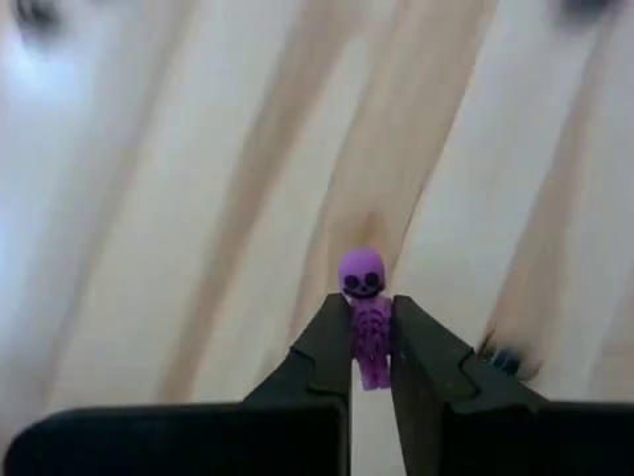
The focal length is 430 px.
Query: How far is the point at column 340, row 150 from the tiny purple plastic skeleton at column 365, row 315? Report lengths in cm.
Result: Approximately 11.2 centimetres
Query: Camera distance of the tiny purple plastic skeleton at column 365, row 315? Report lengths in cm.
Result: Approximately 10.0 centimetres
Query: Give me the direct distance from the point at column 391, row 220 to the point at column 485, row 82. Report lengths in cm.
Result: Approximately 7.3 centimetres
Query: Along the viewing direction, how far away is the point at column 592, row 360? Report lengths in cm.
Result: Approximately 17.5 centimetres
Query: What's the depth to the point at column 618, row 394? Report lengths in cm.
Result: Approximately 17.3 centimetres
